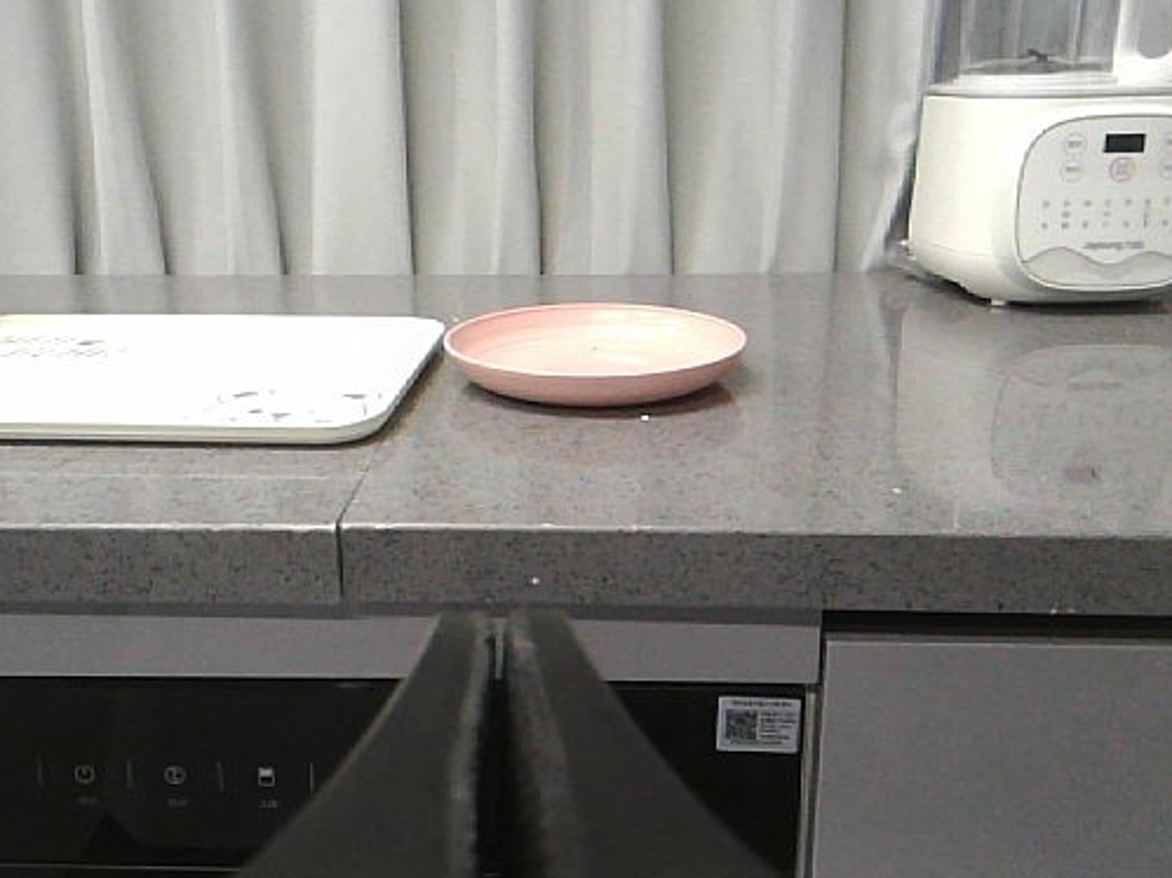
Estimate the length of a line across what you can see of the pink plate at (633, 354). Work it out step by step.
Real size ≈ 17.9 cm
Edges: (449, 354), (736, 354)
Apparent size = 736 - 449 = 287 px
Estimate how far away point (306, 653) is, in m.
0.565
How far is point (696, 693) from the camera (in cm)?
55.8
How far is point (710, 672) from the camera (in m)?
0.553
